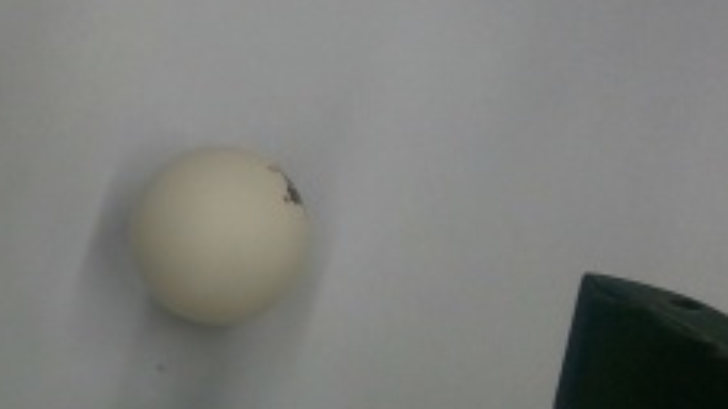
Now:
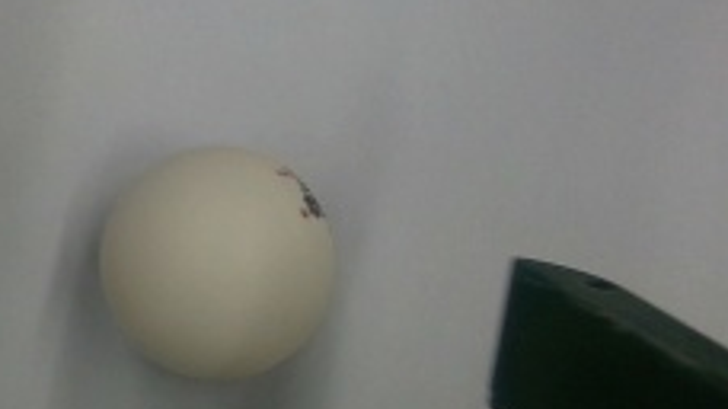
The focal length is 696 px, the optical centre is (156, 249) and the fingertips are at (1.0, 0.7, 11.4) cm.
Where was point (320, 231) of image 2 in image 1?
[298, 216]
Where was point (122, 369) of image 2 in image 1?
[139, 322]
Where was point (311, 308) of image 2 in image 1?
[285, 282]
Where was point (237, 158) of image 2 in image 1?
[234, 156]
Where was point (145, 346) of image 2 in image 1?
[157, 296]
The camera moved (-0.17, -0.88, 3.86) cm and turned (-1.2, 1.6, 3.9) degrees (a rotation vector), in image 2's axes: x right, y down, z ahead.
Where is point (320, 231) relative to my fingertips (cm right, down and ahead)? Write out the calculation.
Same point in image 1: (298, 216)
Lens distortion: small
Without the rotation = (298, 216) rotated by (1.2, -1.6, -3.9) degrees = (275, 193)
Parallax in x = 275 - 320 = -45 px
Pixels from centre = 275 - 156 = 119 px
Depth = (focal length * move right - pixels from centre * move ahead) / parallax = (696 * (-0.17) - 119 * 3.86) / (-45) = (-118.32 - 459.34) / (-45) = -577.66 / (-45) = 12.8 cm
Right of the camera = (x - centre x) * depth / focal length = (320 - 156) * 12.8 / 696 = 3.0 cm
Down from the camera = (y - centre y) * depth / focal length = (231 - 249) * 12.8 / 696 = -0.3 cm
From the fingertips = (right, down, depth) - fingertips = (3.0, -0.3, 12.8) - (1.0, 0.7, 11.4) = (2.0, -1.0, 1.4) cm
Would closing now pinch that exact spot? no
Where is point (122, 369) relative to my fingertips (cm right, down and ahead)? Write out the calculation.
Same point in image 1: (139, 322)
Lens distortion: small
Without the rotation = (139, 322) rotated by (1.2, -1.6, -3.9) degrees = (124, 309)
Parallax in y = 309 - 369 = -60 px
Pixels from centre = 309 - 249 = 60 px
Depth = (focal length * move down - pixels from centre * move ahead) / parallax = (696 * (-0.88) - 60 * 3.86) / (-60) = (-612.48 - 231.6) / (-60) = -844.08 / (-60) = 14.1 cm
Right of the camera = (x - centre x) * depth / focal length = (122 - 156) * 14.1 / 696 = -0.7 cm
Down from the camera = (y - centre y) * depth / focal length = (369 - 249) * 14.1 / 696 = 2.4 cm
From the fingertips = (right, down, depth) - fingertips = (-0.7, 2.4, 14.1) - (1.0, 0.7, 11.4) = (-1.7, 1.7, 2.7) cm
Would closing now pinch that exact spot? no
